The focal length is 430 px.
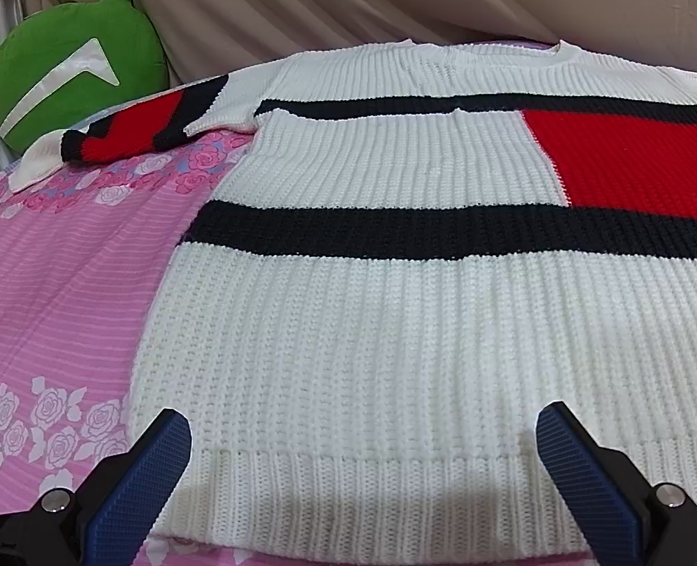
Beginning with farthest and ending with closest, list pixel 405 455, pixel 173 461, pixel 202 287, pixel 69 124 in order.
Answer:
pixel 69 124, pixel 202 287, pixel 405 455, pixel 173 461

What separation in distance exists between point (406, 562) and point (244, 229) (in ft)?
0.625

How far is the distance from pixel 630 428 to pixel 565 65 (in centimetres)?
41.5

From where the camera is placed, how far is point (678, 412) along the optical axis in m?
0.119

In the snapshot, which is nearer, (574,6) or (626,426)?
(626,426)

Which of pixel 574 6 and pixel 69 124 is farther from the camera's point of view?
pixel 69 124

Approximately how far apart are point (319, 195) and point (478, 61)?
0.273 m

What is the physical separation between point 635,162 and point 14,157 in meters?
0.934

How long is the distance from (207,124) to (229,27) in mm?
318

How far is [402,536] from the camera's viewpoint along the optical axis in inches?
4.54

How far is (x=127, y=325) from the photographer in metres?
0.208

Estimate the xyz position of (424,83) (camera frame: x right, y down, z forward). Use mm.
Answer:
(73, -196, 380)

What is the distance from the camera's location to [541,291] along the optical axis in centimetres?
17.6

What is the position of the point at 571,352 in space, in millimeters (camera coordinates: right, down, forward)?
(88, 27, 150)

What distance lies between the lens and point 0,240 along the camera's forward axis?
33.5cm

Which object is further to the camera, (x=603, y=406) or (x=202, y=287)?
(x=202, y=287)

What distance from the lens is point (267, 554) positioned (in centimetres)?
11.9

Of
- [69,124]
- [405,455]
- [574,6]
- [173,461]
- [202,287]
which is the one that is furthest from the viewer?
[69,124]

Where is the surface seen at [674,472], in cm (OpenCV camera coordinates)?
(11.4, 6.6, 10.5)

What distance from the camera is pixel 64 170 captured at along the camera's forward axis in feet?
1.407

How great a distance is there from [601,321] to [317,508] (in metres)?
0.135

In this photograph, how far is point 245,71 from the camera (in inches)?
18.03

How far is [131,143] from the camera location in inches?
15.65
